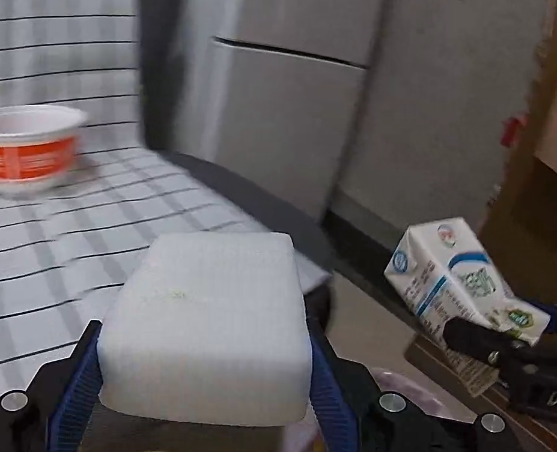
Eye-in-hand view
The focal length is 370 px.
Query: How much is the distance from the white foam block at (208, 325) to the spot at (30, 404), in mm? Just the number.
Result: 61
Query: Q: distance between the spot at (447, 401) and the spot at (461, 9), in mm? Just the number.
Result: 1001
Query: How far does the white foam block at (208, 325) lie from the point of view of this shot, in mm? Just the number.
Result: 113
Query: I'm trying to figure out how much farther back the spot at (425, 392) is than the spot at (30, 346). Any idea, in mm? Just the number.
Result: 308
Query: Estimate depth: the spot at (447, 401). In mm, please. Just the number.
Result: 825
